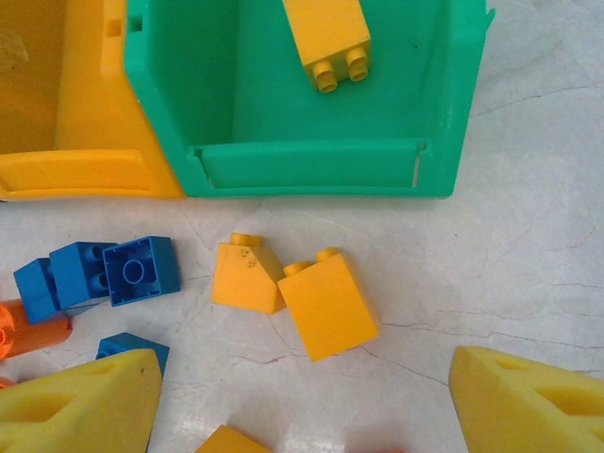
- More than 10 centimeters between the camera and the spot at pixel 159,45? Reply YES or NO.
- YES
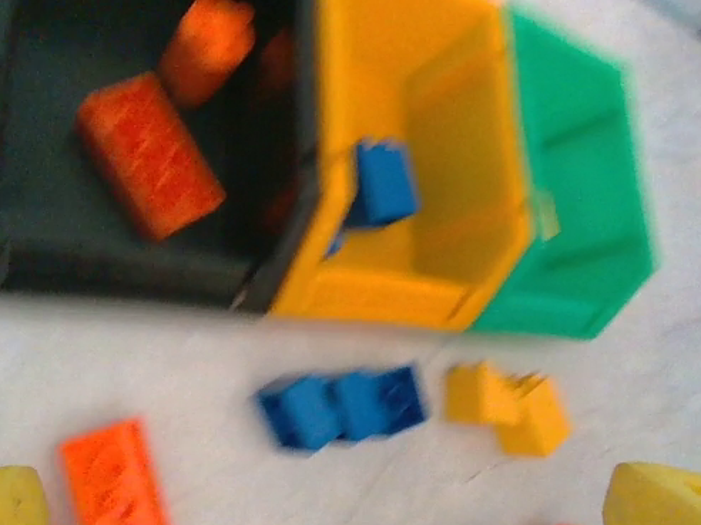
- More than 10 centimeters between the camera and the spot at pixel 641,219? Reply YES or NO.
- YES
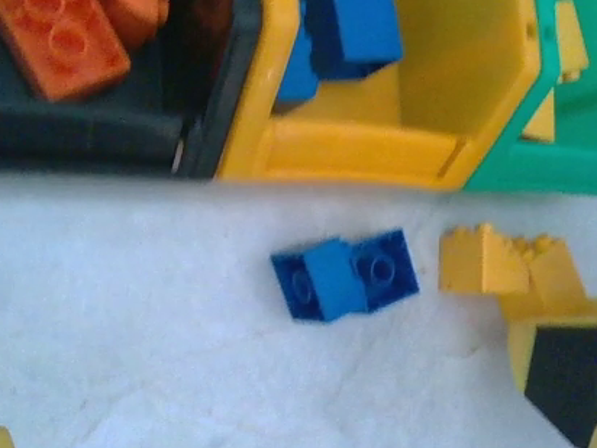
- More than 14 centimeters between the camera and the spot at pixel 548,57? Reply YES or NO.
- YES
